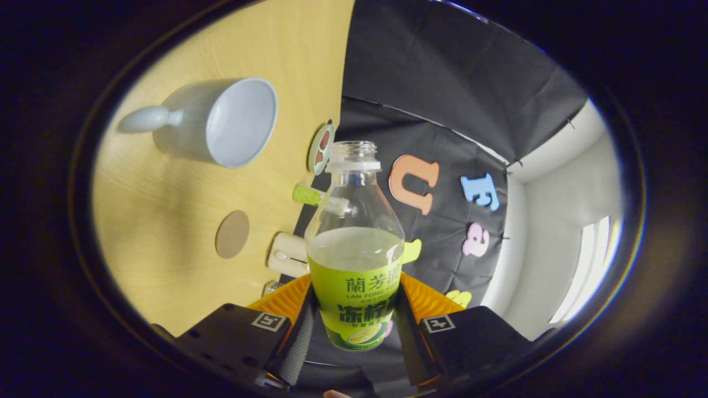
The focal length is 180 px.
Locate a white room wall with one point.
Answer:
(553, 221)

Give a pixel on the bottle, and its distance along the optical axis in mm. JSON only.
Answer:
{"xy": [354, 244], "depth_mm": 94}

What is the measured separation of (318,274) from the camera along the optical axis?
9.7 cm

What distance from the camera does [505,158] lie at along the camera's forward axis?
3.410ft

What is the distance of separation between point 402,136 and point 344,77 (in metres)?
0.524

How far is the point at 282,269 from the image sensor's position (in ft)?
1.524

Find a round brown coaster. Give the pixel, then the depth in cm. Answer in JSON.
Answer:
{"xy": [232, 235], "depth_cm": 26.6}

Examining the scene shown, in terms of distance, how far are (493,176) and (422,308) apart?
4.643 feet

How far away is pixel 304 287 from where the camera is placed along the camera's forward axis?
0.364ft

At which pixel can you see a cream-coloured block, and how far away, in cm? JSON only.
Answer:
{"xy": [288, 254], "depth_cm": 46.1}

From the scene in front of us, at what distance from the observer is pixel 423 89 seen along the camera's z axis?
0.738 m

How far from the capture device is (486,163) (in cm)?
105.4

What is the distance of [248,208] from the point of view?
31.5cm

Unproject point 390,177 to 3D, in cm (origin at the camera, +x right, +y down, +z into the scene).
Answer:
(16.0, -14.4, 88.4)

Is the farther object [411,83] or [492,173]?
[492,173]

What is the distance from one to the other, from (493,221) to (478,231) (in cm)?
19.9

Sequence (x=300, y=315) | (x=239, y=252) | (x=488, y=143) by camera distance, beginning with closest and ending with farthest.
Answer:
(x=300, y=315) → (x=239, y=252) → (x=488, y=143)

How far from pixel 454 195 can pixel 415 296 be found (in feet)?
3.372

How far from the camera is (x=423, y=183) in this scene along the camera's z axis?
36.44 inches

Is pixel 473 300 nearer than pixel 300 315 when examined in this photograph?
No

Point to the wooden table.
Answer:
(166, 221)

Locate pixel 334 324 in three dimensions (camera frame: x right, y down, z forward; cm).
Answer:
(-1.8, 10.7, 10.3)

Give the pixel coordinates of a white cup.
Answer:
[222, 122]
